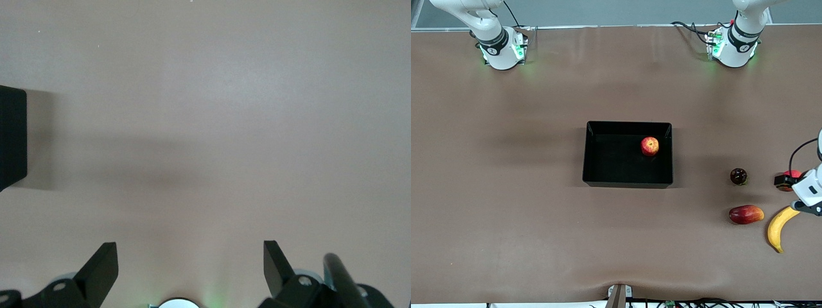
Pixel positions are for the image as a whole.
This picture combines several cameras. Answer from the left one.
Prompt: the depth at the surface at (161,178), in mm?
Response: 652 mm

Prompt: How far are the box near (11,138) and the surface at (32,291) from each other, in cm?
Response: 46.4 cm

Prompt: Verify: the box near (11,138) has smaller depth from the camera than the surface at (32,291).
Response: yes

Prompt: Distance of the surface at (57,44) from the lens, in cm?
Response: 58.7 cm

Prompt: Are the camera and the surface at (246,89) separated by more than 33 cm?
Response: yes

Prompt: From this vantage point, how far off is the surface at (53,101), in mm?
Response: 612 mm

